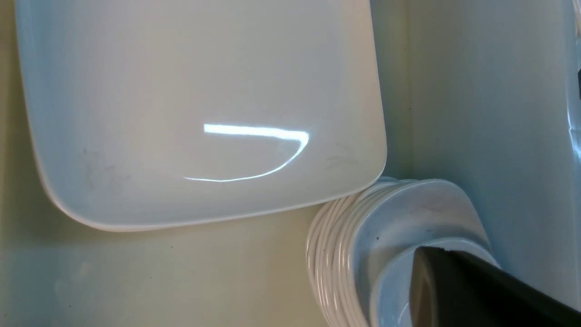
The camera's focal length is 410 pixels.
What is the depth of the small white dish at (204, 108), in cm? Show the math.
Real span ≈ 23.2 cm
Edge pixels: (28, 115), (382, 115)
Span in the image = 382 - 28 = 354 px
Distance from the camera = focal length × real span / span in the image = 410 × 23.2 / 354 = 26.9 cm
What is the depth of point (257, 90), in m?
0.287
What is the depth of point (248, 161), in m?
0.280
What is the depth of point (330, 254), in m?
0.285
